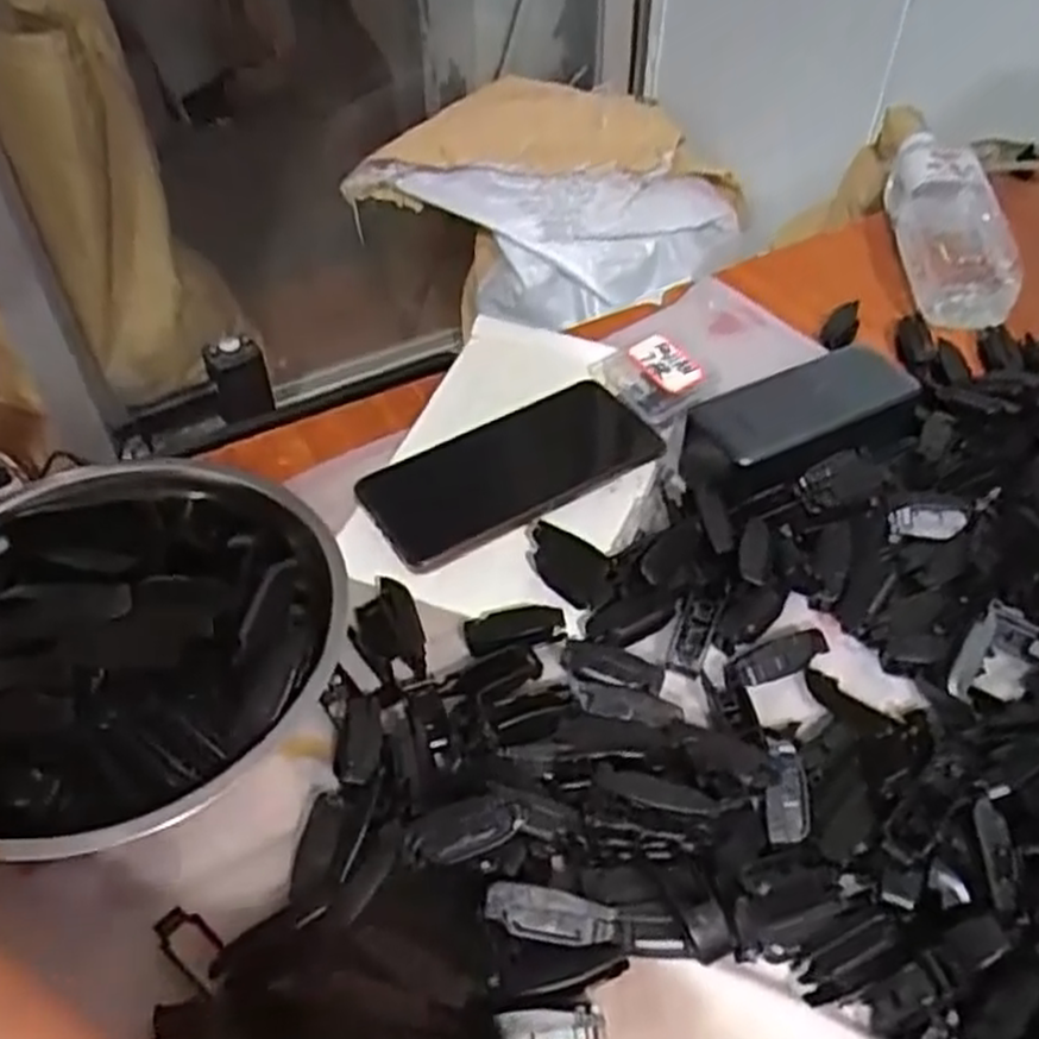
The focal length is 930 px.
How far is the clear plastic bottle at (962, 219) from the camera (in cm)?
66.3
